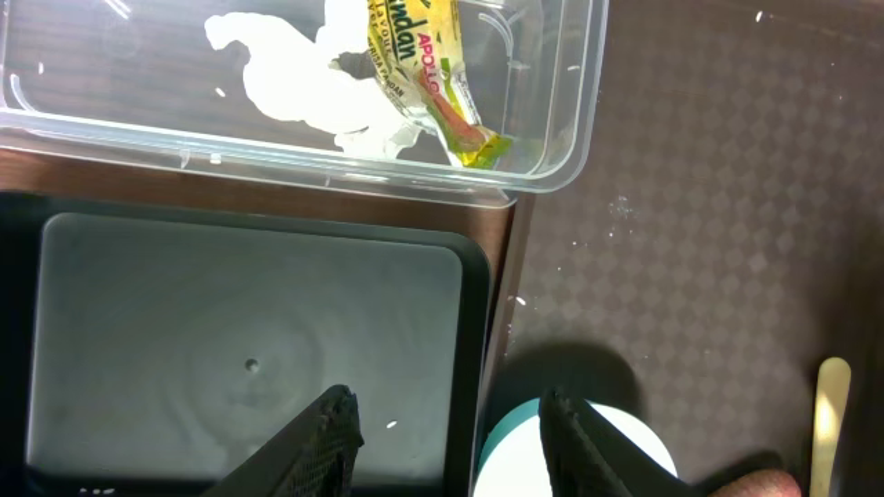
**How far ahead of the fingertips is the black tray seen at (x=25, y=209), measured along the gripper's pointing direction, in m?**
I'd say 0.152 m.

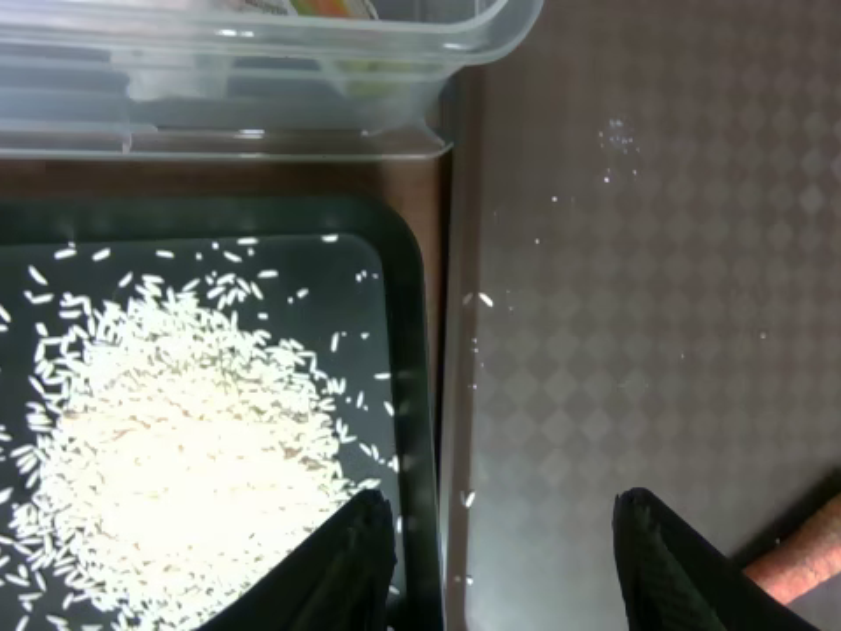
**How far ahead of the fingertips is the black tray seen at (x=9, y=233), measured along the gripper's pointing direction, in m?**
I'd say 0.109 m.

